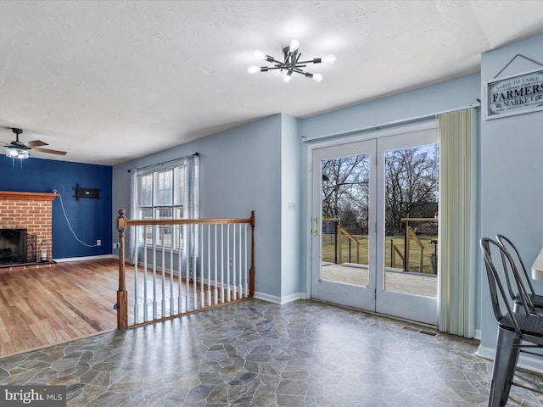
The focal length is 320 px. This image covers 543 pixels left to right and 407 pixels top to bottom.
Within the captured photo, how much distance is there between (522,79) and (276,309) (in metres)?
3.16

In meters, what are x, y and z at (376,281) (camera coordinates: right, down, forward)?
(1.17, 0.88, 3.62)

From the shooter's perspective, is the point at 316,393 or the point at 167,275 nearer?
the point at 316,393

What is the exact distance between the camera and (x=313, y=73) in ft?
9.62

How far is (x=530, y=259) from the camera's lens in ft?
7.76

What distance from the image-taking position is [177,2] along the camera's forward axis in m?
1.95

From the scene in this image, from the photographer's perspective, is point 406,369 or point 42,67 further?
point 42,67

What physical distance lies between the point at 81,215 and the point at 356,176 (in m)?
6.97

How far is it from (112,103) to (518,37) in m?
3.91

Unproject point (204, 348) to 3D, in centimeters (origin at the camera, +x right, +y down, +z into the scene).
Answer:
(-56, 122, 272)

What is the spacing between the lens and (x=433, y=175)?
3256 mm

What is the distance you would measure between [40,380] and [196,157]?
3.87 meters

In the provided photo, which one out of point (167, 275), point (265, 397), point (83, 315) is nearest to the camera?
point (265, 397)

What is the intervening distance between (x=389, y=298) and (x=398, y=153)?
1569 millimetres

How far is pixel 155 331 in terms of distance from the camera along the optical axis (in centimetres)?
313

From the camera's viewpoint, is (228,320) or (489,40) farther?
(228,320)

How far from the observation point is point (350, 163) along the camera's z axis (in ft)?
12.8

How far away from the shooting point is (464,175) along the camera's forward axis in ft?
9.67

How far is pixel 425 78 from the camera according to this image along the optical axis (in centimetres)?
307

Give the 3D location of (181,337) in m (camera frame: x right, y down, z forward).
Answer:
(-0.82, 1.23, 2.95)

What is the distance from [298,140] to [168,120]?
181cm

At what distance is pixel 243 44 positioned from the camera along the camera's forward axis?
8.00 ft

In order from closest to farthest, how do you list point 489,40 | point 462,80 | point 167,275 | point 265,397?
point 265,397, point 489,40, point 462,80, point 167,275
